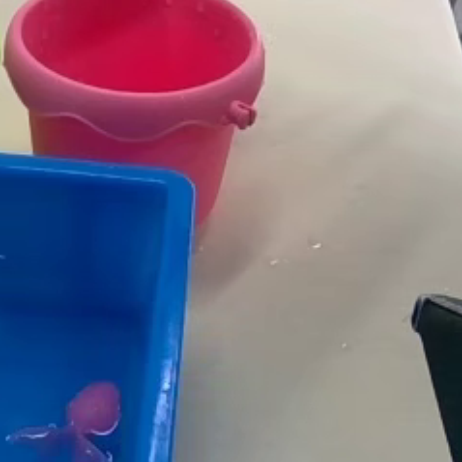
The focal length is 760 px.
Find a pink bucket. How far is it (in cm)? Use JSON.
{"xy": [134, 68], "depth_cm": 37.9}
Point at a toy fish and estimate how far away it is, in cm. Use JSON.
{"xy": [95, 410], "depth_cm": 27.3}
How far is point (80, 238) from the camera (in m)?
0.298
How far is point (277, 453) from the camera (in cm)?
28.5
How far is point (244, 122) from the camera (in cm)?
31.0
